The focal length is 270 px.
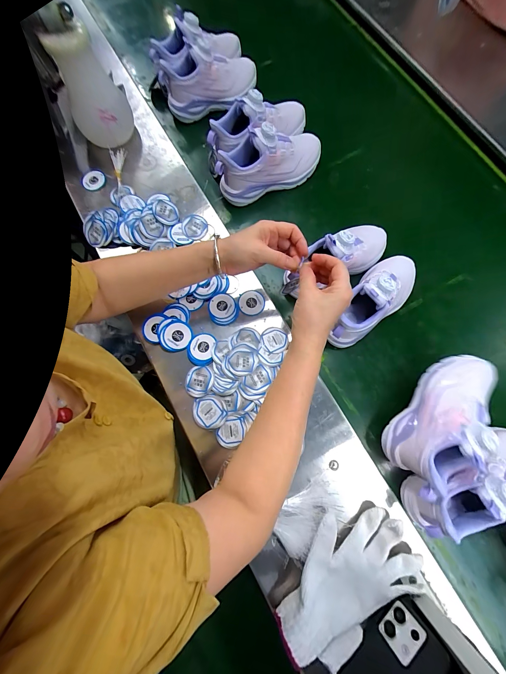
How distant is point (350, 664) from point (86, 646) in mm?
409

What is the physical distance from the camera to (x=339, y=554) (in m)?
0.370

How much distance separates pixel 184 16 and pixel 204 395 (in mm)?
725

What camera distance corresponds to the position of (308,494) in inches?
15.73

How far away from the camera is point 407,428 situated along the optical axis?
40.1cm

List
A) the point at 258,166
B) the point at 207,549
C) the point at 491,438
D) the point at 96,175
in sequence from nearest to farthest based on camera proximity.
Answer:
1. the point at 207,549
2. the point at 491,438
3. the point at 258,166
4. the point at 96,175

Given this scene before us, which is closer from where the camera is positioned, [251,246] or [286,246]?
[251,246]

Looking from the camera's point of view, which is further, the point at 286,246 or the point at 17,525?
the point at 286,246

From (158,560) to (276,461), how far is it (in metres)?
0.145

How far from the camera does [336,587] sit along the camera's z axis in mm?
359

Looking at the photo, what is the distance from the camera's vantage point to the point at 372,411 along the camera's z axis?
460mm

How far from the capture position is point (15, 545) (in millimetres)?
154

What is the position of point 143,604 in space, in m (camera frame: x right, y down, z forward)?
(-0.069, 0.170, 0.170)

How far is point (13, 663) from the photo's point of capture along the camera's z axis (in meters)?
0.115

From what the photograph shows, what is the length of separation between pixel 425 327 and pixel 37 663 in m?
0.575

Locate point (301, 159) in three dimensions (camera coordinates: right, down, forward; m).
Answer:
(0.092, -0.336, 0.507)

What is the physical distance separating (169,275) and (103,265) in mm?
94

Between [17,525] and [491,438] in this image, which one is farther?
[491,438]

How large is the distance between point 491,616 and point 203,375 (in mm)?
554

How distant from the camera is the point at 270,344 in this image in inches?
18.04

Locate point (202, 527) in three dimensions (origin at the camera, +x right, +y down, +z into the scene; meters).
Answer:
(-0.044, 0.166, 0.233)

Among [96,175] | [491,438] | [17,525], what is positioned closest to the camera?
[17,525]

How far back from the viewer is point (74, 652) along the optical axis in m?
0.133
